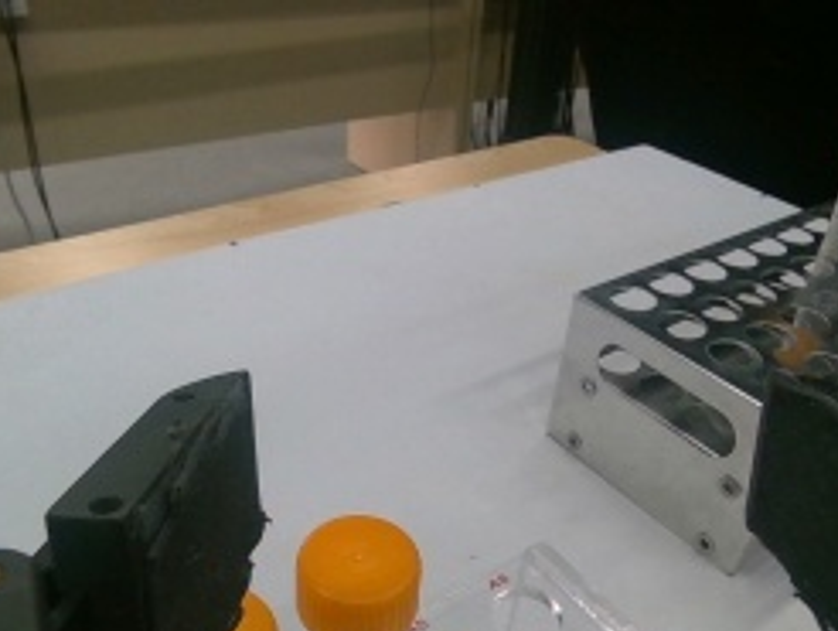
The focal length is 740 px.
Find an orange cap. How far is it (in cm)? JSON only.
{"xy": [362, 554], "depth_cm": 12.2}
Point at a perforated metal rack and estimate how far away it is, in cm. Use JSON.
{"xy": [676, 332], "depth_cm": 27.9}
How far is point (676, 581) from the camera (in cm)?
27.5
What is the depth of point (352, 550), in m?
0.123
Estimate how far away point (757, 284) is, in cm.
30.6
